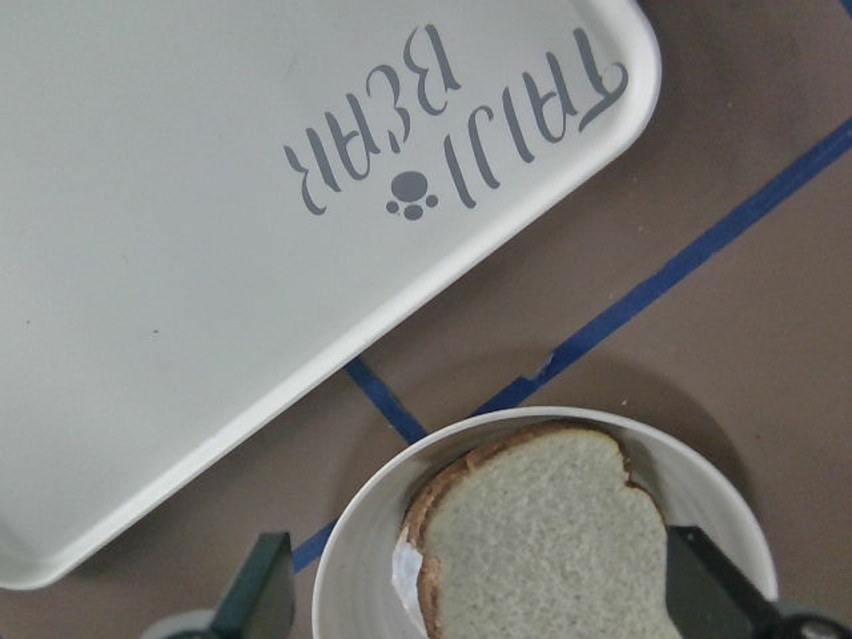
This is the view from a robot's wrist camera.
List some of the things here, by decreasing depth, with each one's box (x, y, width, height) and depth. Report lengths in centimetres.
1. white bowl: [313, 407, 464, 232], 28.0 cm
2. white plastic tray: [0, 0, 660, 588], 25.9 cm
3. bread slice: [403, 422, 276, 217], 23.9 cm

